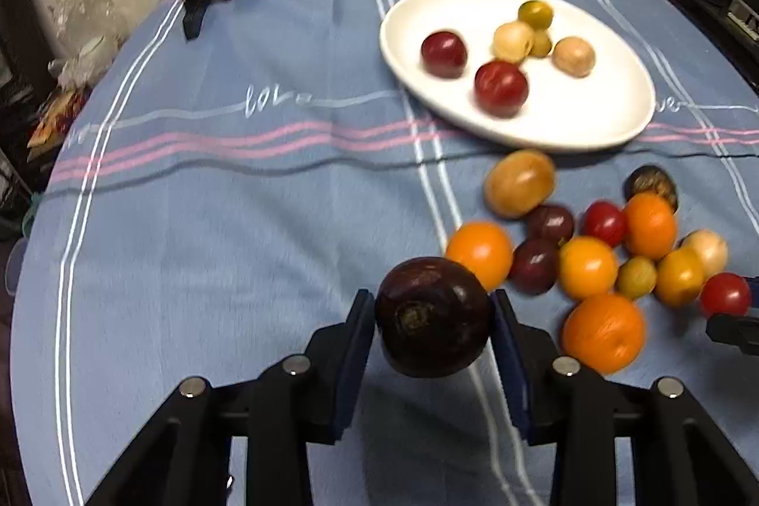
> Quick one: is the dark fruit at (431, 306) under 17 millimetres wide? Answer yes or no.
no
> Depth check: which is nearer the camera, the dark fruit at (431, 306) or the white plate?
dark fruit
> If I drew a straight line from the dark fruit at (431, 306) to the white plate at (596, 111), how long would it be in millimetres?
255
